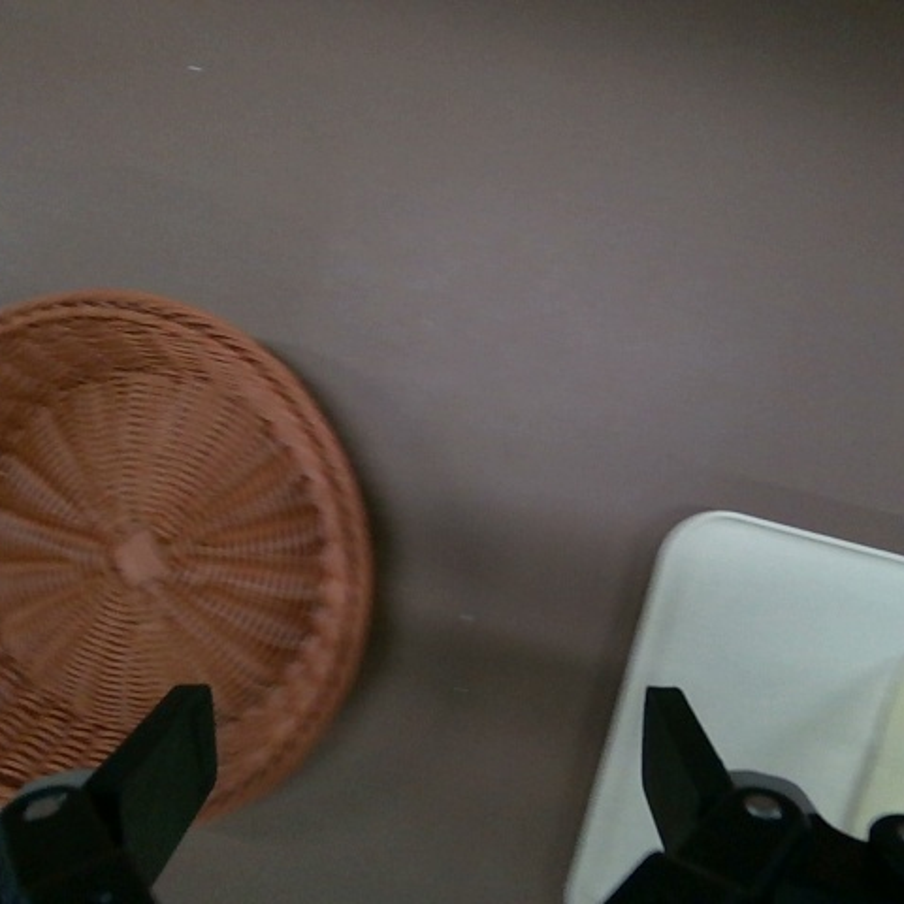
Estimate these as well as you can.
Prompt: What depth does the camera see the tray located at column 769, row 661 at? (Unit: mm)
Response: 408

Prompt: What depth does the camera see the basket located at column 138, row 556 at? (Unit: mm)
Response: 421

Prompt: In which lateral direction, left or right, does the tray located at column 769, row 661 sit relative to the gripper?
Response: right

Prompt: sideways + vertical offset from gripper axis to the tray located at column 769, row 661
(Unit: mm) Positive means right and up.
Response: 170, -99

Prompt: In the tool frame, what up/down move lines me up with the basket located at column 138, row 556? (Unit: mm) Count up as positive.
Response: -45

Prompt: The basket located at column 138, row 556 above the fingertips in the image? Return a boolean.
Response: True

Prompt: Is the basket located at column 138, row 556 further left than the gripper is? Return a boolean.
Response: True

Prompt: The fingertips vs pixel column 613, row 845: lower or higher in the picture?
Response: Higher

